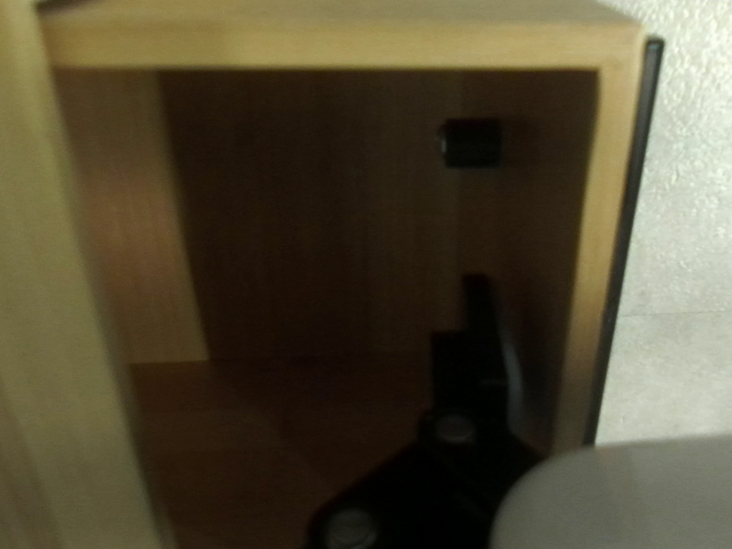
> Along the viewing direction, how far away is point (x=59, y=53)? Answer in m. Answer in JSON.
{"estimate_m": 0.090}
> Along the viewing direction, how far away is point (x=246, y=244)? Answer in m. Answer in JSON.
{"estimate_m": 0.265}
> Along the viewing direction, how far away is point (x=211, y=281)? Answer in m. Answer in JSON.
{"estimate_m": 0.271}
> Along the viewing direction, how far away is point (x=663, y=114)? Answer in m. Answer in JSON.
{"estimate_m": 0.244}
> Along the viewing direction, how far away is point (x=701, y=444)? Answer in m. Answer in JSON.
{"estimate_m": 0.078}
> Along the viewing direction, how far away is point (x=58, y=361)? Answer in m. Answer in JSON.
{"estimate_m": 0.101}
